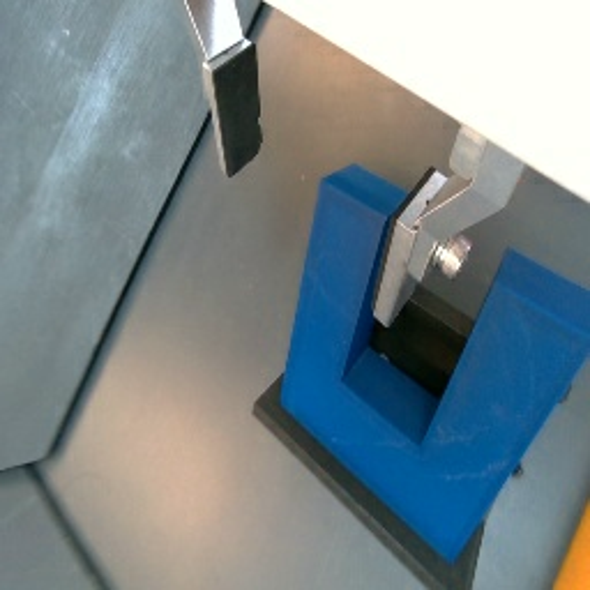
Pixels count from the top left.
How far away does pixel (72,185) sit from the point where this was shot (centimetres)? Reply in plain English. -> From where the picture was taken, pixel (72,185) is about 26.6cm away.
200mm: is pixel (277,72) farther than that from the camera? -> Yep
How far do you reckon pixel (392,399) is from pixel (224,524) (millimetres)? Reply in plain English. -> Measured in 3D, the distance from pixel (392,399) to pixel (224,524) is 133mm.
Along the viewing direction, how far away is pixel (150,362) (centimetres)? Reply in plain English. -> The z-distance from the camera to pixel (150,362) is 27.3cm.
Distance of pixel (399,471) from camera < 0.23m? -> Yep
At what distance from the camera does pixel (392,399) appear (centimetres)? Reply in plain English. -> Pixel (392,399) sits 16.8cm from the camera.
